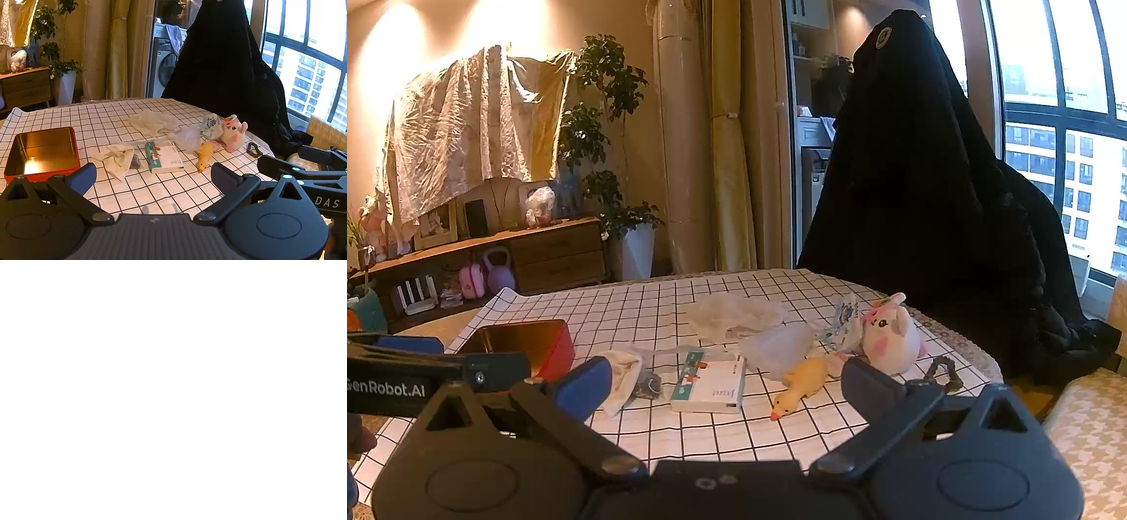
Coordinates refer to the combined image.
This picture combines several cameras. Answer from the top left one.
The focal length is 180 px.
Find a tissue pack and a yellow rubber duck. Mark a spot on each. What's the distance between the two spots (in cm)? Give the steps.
Tissue pack: pixel (163, 156), depth ≈ 47.1 cm
Yellow rubber duck: pixel (204, 156), depth ≈ 49.2 cm
Gap across the image ≈ 11.7 cm
Depth gap = 49.2 - 47.1 = 2.1 cm
Total distance = √(gap across the image² + depth gap²) = √(11.7² + 2.1²) = 11.9 cm
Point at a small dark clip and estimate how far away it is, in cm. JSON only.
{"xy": [254, 149], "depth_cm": 56.9}
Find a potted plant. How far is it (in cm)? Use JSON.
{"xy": [46, 21], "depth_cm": 132.6}
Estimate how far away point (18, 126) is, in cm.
54.5
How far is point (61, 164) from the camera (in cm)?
42.4
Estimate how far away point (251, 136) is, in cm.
66.5
